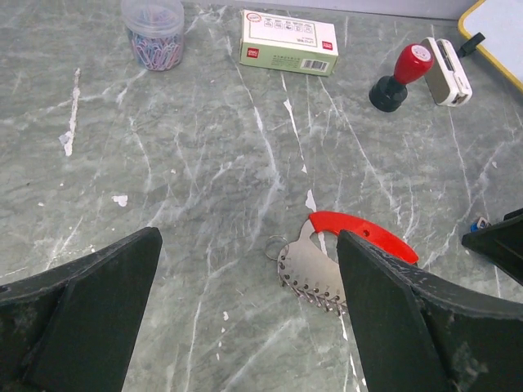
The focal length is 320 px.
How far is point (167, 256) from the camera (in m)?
0.271
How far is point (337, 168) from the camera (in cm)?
34.5
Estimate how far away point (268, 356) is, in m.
0.255
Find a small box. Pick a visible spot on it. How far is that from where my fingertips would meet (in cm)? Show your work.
Where the fingertips would meet: at (263, 238), depth ≈ 14.9 cm
Small box: at (276, 42), depth ≈ 35.3 cm
Ahead = object depth − fingertip depth = 35.3 − 14.9 = 20.4 cm
Right of the fingertips ≈ 1.7 cm
Down from the fingertips ≈ -19.1 cm
Straight-line distance = √(ahead² + right² + down²) = √(20.4² + 1.7² + (-19.1)²) = 28.0 cm
